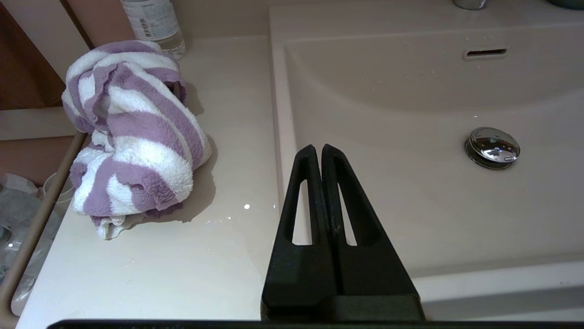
The spot at pixel (87,203) and the spot at pixel (235,31): which of them is farther from the lens?
the spot at pixel (235,31)
Of the two, the spot at pixel (533,215) and the spot at pixel (154,228), which one is farther back?
the spot at pixel (533,215)
Distance of the spot at pixel (257,154) from the lens?
346 millimeters
How much distance separates the camera from the spot at pixel (490,195)?
354 millimeters
